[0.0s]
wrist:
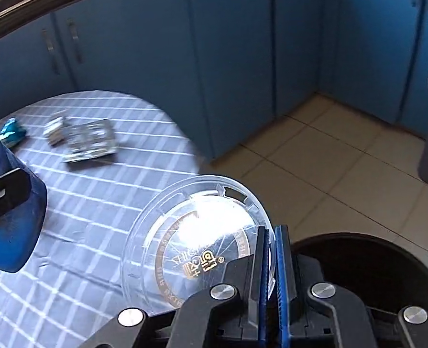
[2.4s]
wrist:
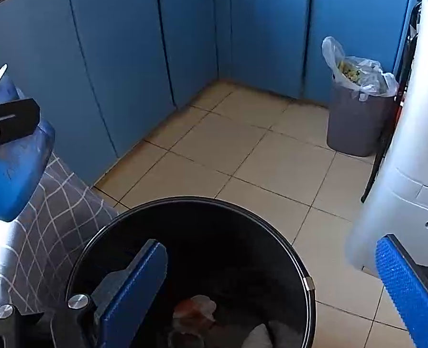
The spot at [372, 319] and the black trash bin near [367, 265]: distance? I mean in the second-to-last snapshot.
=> 26.8 cm
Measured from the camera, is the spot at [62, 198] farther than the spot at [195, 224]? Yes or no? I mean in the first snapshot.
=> yes
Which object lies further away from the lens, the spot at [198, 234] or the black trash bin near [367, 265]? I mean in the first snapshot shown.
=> the black trash bin near [367, 265]
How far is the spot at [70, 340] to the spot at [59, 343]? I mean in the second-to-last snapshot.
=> 1.2 cm
